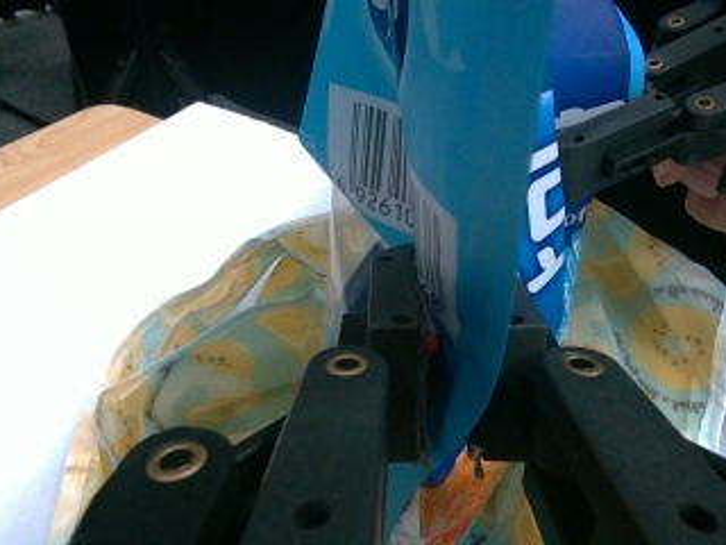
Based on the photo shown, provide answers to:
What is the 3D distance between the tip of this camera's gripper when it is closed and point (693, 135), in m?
0.093

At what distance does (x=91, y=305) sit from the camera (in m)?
0.263

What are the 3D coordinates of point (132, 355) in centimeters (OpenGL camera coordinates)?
(-9.0, -3.3, -19.8)

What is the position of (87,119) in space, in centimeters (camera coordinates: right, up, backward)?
(-23.3, 13.0, -42.9)

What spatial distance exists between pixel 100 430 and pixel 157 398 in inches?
0.77

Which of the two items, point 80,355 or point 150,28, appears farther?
point 150,28

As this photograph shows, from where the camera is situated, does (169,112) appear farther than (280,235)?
Yes

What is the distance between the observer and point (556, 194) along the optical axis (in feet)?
0.458

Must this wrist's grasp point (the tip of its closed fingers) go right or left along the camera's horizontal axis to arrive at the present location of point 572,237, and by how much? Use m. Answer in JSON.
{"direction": "right", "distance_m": 0.052}

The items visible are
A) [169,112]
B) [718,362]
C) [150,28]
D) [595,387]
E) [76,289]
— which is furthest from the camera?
[169,112]

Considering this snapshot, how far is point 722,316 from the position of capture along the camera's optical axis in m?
0.204

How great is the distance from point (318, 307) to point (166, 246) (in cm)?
13.5

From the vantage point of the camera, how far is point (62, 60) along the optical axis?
1.798 metres

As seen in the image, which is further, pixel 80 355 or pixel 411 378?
pixel 80 355

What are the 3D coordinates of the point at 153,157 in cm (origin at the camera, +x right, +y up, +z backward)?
(-15.0, 8.2, -36.2)

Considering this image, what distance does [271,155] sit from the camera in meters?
0.383

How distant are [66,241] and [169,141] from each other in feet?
0.393

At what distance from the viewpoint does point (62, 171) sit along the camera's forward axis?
37.3cm

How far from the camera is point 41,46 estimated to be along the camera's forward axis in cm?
185.8

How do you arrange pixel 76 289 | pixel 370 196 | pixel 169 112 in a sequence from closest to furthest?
pixel 370 196 → pixel 76 289 → pixel 169 112

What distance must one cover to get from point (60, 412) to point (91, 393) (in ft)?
0.044

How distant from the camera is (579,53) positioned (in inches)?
5.27

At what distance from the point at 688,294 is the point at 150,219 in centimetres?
30.0

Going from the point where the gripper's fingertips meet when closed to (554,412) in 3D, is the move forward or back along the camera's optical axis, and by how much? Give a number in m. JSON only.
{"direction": "back", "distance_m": 0.047}

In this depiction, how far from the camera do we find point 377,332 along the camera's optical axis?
0.264 ft

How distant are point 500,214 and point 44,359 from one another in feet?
0.805

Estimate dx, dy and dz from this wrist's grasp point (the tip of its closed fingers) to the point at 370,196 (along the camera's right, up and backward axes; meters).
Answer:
(-0.014, 0.028, -0.020)
